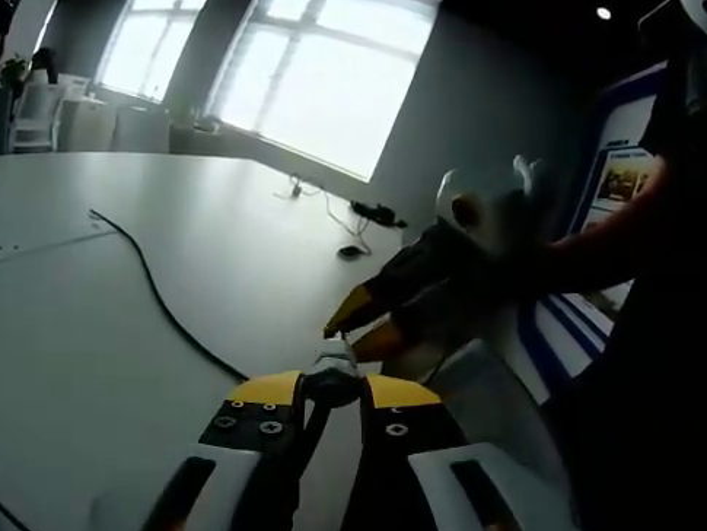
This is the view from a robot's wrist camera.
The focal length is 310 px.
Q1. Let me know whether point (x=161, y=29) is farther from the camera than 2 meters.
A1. yes

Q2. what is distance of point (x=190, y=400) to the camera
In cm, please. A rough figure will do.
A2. approx. 29 centimeters

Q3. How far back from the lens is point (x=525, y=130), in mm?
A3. approx. 1920 millimeters

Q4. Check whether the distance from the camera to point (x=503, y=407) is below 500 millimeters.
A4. yes

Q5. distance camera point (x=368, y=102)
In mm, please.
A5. approx. 2239 millimeters

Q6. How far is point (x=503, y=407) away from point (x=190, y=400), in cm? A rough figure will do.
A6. approx. 34 centimeters

